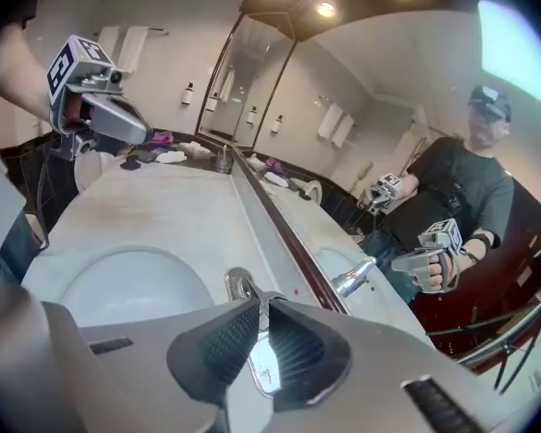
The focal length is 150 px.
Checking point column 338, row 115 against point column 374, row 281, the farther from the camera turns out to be point column 338, row 115.
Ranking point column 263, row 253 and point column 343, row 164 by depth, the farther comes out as point column 343, row 164.
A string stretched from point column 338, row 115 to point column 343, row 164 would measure 59.4 cm.
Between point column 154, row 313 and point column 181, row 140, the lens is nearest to point column 154, row 313.
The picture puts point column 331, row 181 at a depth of 180.0 cm.
